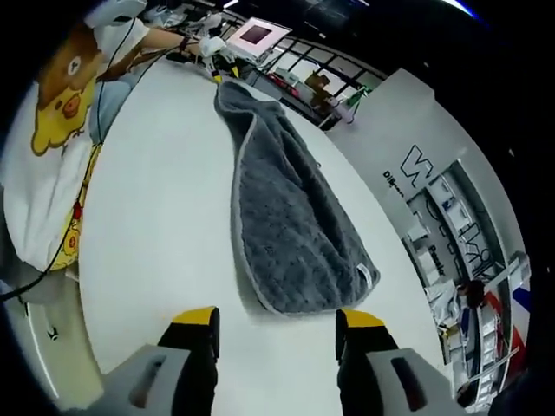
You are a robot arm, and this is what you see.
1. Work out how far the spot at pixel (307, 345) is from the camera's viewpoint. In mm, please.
156 millimeters
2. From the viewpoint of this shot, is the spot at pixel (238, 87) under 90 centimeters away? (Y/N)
Y
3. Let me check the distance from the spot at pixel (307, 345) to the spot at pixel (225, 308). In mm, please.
96 millimeters
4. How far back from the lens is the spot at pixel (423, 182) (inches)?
79.9 inches
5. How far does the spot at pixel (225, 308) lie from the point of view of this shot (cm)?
13.2 centimeters
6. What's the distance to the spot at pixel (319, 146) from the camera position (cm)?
77.0 centimeters
